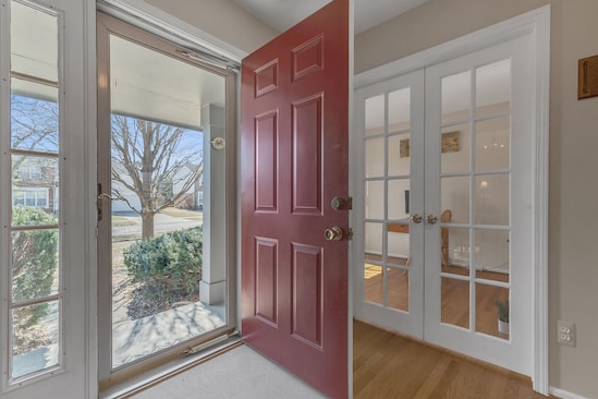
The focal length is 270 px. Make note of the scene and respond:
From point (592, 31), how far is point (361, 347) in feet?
7.24

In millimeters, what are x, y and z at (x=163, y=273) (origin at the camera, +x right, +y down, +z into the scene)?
(-1013, 549, 1938)

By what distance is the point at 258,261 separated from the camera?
5.90 feet

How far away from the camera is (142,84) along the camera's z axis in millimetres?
1742

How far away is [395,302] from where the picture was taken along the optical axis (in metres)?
2.10

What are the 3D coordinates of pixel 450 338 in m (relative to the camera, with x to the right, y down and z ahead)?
(1.03, 0.95, 1.83)

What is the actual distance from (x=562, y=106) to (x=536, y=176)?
1.22ft

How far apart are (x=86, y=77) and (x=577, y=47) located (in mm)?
2459

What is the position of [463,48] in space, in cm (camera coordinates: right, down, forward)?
(105, -97, 175)

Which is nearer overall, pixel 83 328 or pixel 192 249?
pixel 83 328

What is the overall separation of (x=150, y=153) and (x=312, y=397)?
5.86 feet

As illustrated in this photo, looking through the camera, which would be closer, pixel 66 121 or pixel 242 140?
pixel 66 121

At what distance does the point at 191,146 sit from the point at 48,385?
152 centimetres

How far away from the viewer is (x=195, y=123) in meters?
1.99

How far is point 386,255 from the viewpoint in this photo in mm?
2124

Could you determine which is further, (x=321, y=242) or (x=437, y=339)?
(x=437, y=339)

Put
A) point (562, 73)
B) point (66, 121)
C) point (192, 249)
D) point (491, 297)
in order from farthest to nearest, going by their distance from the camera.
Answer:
point (192, 249)
point (491, 297)
point (562, 73)
point (66, 121)

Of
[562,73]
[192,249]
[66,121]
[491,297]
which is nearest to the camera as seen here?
[66,121]

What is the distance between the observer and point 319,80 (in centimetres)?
141

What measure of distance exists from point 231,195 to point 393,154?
1292mm

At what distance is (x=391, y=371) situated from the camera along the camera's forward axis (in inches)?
64.1

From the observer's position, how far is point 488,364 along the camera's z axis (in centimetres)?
169

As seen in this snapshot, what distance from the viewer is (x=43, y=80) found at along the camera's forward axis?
3.85 ft
